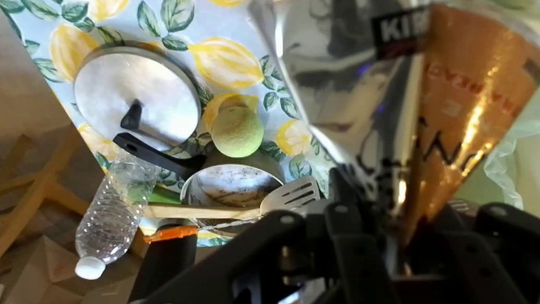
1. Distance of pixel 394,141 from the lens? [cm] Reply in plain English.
Pixel 394,141 sits 11.7 centimeters from the camera.
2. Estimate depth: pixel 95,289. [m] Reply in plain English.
From the viewpoint of this photo, pixel 95,289 is 1.314 meters away.
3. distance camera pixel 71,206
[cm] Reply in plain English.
Pixel 71,206 lies at roughly 128.5 centimeters from the camera.
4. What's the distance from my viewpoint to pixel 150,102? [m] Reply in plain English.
In this image, the depth of pixel 150,102 is roughly 0.497 meters.
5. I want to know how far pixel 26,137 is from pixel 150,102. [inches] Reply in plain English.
Pixel 150,102 lies at a distance from pixel 26,137 of about 54.6 inches.
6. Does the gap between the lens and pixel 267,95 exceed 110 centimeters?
no
